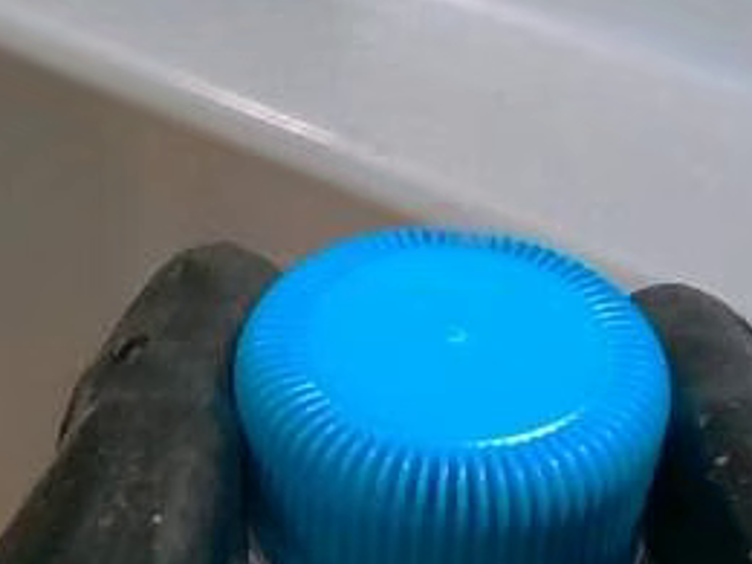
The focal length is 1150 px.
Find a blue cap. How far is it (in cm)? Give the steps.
Pixel: (452, 394)
Edge pixels: (250, 441), (660, 441)
Size in pixels = 660 − 250 = 410 px
Actual size ≈ 2.6 cm
Distance from the camera = focal length × actual size / size in pixels = 1150 × 2.6 / 410 = 7.3 cm
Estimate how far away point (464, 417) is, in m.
0.072
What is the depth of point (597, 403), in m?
0.073
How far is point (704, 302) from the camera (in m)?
0.088
